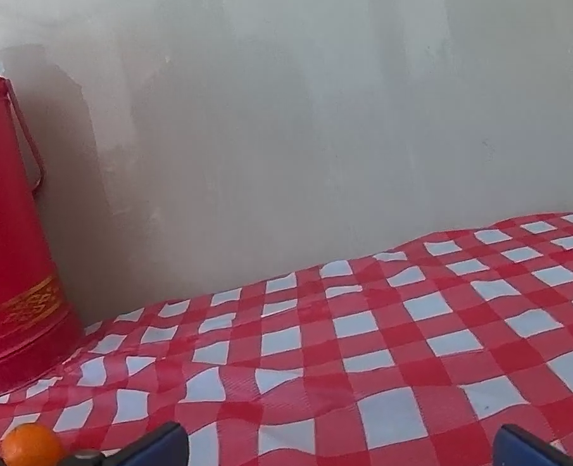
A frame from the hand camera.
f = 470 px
> does the camera sit more than 830 millimetres from pixel [261, 65]
no
> does the camera sit more than 200 millimetres from pixel [421, 218]
yes
> does the camera sit more than 320 millimetres from pixel [102, 277]
yes
